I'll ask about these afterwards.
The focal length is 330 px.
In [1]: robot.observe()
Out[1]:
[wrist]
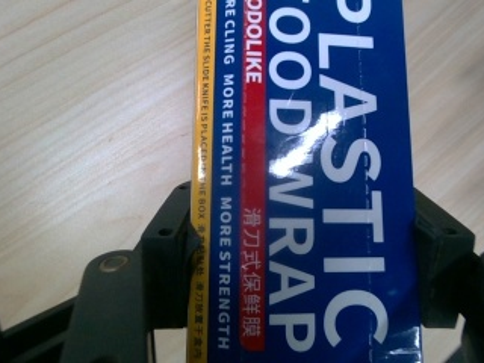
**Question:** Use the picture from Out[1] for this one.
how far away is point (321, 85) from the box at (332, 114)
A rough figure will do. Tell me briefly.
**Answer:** About 8 mm.

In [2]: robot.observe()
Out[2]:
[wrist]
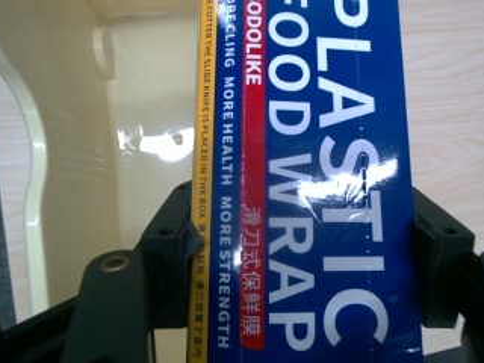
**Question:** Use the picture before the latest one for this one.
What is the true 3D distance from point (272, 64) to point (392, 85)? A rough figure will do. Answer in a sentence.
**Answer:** The distance is about 32 mm.

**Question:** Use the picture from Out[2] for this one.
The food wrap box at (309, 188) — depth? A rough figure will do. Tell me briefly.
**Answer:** Close to 81 mm.

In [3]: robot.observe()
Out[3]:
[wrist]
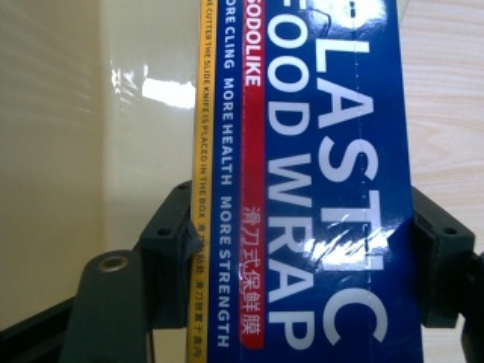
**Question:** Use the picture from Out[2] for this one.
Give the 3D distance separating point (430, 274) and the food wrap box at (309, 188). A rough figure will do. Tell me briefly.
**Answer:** Just about 34 mm.

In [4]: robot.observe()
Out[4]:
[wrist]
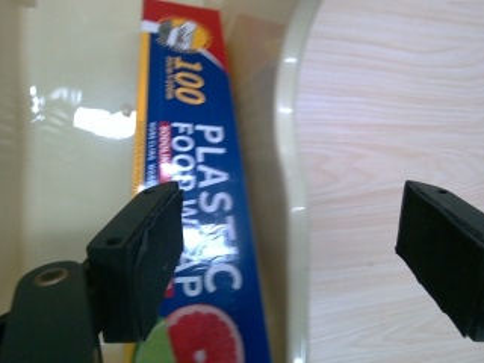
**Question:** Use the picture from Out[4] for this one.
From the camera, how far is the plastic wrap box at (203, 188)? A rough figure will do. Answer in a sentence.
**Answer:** I'd say 152 mm.

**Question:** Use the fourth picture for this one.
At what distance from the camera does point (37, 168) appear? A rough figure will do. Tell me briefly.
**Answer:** Close to 245 mm.

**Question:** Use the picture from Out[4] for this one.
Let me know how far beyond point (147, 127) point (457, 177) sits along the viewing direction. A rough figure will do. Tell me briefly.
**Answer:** Around 188 mm, I think.

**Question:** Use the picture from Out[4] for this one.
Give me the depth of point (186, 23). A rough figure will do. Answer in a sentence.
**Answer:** Point (186, 23) sits about 210 mm away.

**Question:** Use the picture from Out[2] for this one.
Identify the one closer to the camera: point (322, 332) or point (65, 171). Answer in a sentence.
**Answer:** The closer one is point (322, 332).

